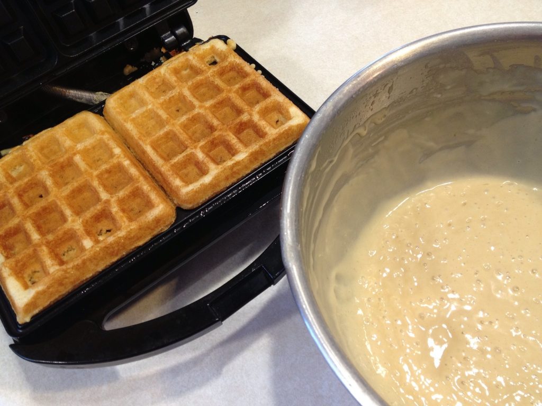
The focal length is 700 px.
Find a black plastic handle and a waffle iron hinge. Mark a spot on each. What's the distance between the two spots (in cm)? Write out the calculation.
Black plastic handle: at (157, 330), depth ≈ 47.3 cm
Waffle iron hinge: at (173, 35), depth ≈ 58.1 cm
Difference in the image plane ≈ 22.5 cm
Depth difference = 58.1 - 47.3 = 10.8 cm
Straight-line distance = sqrt(difference in the image plane^2 + depth difference^2) = sqrt(22.5^2 + 10.8^2) = 25.0 cm
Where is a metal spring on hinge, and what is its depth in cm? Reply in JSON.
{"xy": [75, 94], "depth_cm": 56.3}
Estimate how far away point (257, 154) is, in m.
0.512
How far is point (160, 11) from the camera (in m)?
0.548
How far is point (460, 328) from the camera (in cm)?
46.0
